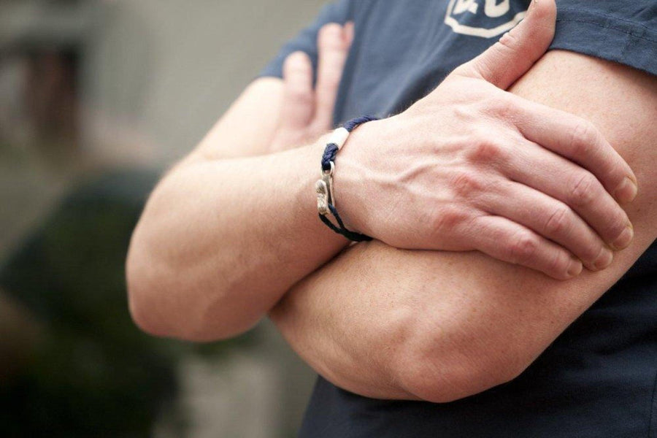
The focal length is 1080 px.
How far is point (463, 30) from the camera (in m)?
0.658
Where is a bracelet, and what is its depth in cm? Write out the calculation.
Position in the image: (328, 179)
Edge pixels: (333, 231), (344, 124)
Span in pixels = √((344 - 333)² + (231 - 124)²) = 108 px
Actual span ≈ 6.4 cm
Distance from the camera = focal length × actual span / span in pixels = 1080 × 6.4 / 108 = 64.0 cm
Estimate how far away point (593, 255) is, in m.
0.578
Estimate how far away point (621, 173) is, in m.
0.570
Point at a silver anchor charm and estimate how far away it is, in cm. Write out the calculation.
Position in the image: (324, 193)
Edge pixels: (323, 214), (331, 163)
Span in pixels = √((331 - 323)² + (214 - 163)²) = 52 px
Actual span ≈ 3.1 cm
Distance from the camera = focal length × actual span / span in pixels = 1080 × 3.1 / 52 = 64.4 cm
